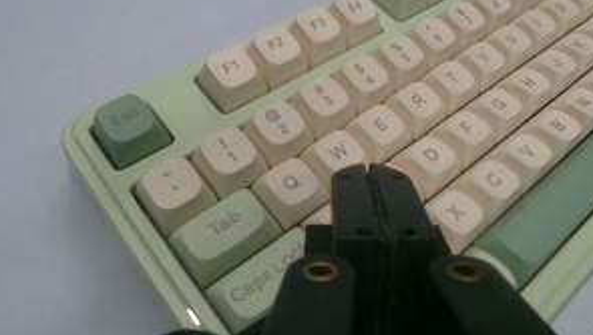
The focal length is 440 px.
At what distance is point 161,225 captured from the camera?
4.93 inches

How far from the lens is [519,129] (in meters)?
0.155

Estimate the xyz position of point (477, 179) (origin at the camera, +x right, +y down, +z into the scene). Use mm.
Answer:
(58, 4, 135)

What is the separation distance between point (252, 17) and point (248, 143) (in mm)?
114

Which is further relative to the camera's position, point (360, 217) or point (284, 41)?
point (284, 41)

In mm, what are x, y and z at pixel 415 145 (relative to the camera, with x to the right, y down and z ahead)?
(39, -7, 143)

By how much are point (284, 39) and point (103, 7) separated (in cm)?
12.1

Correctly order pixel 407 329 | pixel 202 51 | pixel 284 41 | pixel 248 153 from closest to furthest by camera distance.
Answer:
pixel 407 329 < pixel 248 153 < pixel 284 41 < pixel 202 51

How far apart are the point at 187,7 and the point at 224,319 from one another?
0.562ft

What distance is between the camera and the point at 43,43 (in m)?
0.210

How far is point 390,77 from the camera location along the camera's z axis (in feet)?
0.515

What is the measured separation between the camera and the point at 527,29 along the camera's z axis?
0.586 ft

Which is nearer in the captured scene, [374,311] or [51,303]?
[374,311]

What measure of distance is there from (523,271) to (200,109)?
0.373ft

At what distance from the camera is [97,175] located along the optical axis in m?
0.135

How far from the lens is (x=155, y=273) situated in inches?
4.74

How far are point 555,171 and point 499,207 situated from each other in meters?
0.030

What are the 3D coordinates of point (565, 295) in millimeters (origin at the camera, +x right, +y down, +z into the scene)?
(80, 38, 123)

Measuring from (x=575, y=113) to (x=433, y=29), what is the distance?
0.062 metres

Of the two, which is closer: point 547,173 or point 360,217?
point 360,217

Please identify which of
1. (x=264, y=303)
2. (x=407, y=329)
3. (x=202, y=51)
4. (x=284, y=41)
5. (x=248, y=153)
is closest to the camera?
(x=407, y=329)

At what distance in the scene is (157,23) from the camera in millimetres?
221

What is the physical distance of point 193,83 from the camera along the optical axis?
0.156m
